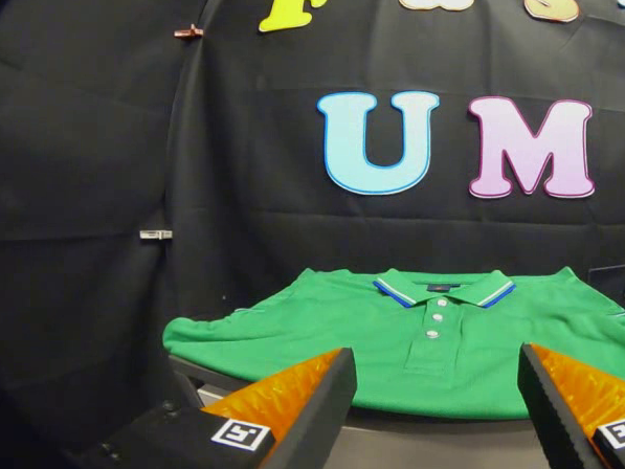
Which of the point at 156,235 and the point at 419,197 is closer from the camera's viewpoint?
the point at 419,197

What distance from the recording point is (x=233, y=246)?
1040 mm

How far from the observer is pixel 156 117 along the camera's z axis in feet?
3.279

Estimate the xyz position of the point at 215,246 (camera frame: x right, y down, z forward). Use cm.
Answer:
(-31.3, 4.6, 105.8)

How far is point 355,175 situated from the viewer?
2.930 ft

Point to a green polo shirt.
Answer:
(350, 333)

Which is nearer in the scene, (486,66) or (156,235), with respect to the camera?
(486,66)

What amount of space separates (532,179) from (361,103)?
0.525m

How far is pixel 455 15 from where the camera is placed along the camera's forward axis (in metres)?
0.755

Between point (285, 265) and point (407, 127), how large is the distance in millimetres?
555

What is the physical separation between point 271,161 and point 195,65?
0.528m

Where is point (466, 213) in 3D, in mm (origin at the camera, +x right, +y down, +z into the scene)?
(395, -63, 820)

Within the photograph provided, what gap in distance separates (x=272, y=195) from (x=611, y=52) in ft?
3.840

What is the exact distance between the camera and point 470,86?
77.4 cm

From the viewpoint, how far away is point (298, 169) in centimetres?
93.8

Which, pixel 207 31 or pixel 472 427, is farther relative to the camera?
pixel 207 31

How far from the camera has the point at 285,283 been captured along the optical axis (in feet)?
3.305

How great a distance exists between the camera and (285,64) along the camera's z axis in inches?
36.14
